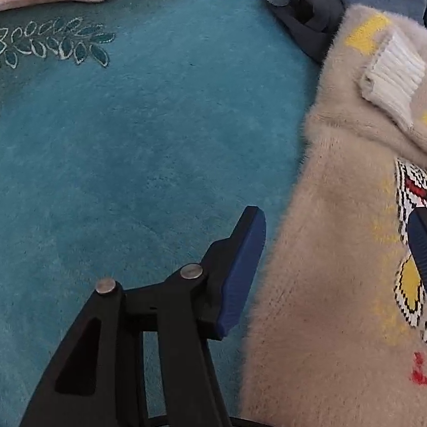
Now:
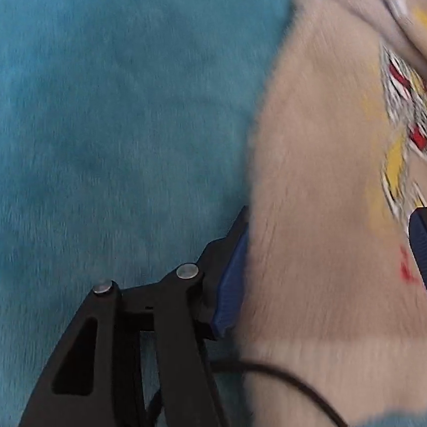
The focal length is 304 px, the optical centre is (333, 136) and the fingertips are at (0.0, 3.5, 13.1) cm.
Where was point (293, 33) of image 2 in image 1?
[304, 172]
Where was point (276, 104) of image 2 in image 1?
[289, 238]
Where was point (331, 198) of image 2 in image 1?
[339, 317]
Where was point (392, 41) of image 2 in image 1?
[405, 154]
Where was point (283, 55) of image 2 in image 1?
[295, 197]
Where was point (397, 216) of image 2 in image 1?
[414, 325]
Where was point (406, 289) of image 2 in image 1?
[421, 391]
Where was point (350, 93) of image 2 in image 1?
[361, 220]
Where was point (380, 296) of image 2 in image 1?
[391, 399]
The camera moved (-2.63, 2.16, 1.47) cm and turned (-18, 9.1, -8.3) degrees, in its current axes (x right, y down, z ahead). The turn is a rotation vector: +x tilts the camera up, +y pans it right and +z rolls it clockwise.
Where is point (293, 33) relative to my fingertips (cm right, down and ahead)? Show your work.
In image 1: (304, 172)
Lens distortion: small
Corrected for the turn = (304, 172) rotated by (18, -9.1, 8.3) degrees = (255, 67)
Parallax in x = 255 - 293 = -38 px
Pixels from centre = 255 - 333 = -78 px
Depth = (focal length × move right - pixels from centre × move ahead) / parallax = (304 × (-2.63) - (-78) × 1.47) / (-38) = (-799.52 - (-114.66)) / (-38) = -684.86 / (-38) = 18.0 cm
Right of the camera ≈ -2.5 cm
Down from the camera ≈ -6.4 cm
Offset = (right, down, depth) - fingertips = (-2.5, -6.4, 18.0) - (0.0, 3.5, 13.1) = (-2.5, -9.9, 4.9) cm
Between the fingers? no
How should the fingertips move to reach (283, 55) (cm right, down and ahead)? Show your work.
In image 1: (295, 197)
Lens distortion: small
Corrected for the turn = (295, 197) rotated by (18, -9.1, 8.3) degrees = (243, 91)
Parallax in x = 243 - 283 = -40 px
Pixels from centre = 243 - 333 = -90 px
Depth = (focal length × move right - pixels from centre × move ahead) / parallax = (304 × (-2.63) - (-90) × 1.47) / (-40) = (-799.52 - (-132.3)) / (-40) = -667.22 / (-40) = 16.7 cm
Right of the camera ≈ -2.9 cm
Down from the camera ≈ -4.6 cm
Offset = (right, down, depth) - fingertips = (-2.9, -4.6, 16.7) - (0.0, 3.5, 13.1) = (-2.9, -8.1, 3.6) cm
Between the fingers? no
